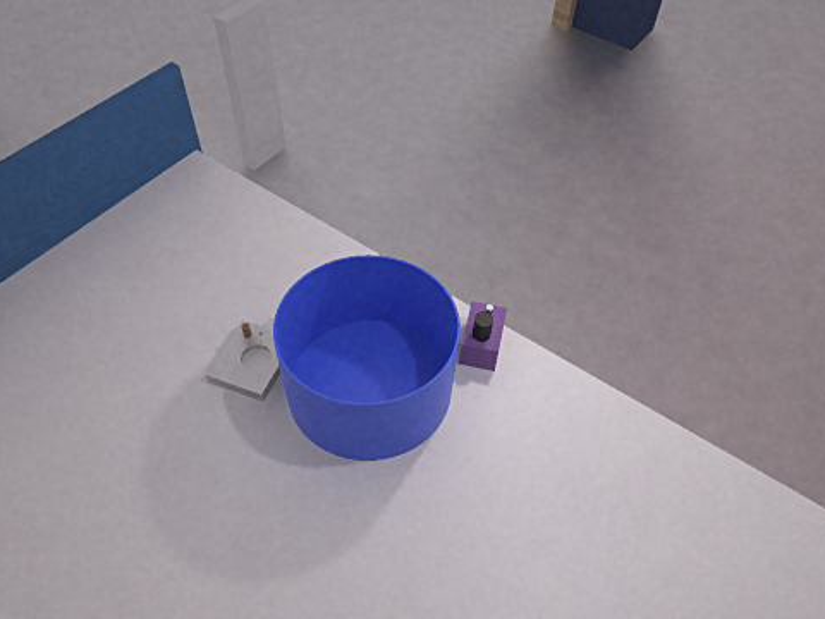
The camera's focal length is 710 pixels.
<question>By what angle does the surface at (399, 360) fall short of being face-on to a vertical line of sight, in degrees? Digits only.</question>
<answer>0</answer>
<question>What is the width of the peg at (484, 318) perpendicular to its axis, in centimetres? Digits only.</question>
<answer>3</answer>
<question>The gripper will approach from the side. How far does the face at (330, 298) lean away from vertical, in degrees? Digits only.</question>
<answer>0</answer>
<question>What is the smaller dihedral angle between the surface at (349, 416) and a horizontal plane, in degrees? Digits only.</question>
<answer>90</answer>
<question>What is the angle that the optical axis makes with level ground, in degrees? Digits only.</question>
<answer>52</answer>
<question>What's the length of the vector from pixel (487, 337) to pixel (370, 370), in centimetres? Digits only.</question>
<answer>18</answer>
